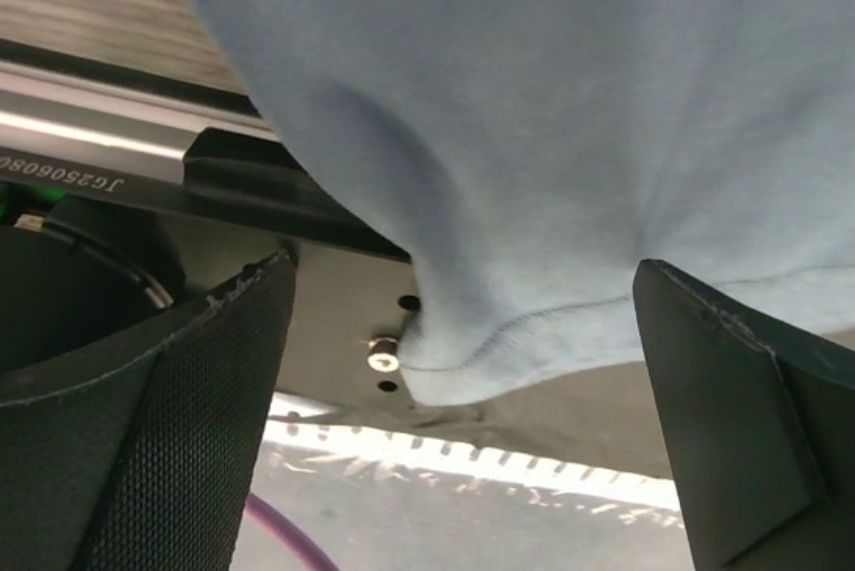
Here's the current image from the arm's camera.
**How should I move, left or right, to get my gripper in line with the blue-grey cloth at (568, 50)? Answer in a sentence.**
For alignment with the blue-grey cloth at (568, 50), the direction of travel is right.

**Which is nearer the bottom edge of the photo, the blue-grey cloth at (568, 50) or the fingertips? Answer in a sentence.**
The fingertips are closer to the bottom edge than the blue-grey cloth at (568, 50).

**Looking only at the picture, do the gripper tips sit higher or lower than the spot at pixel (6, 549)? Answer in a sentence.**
The gripper tips are higher in the picture.

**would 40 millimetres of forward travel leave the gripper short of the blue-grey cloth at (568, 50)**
Nope

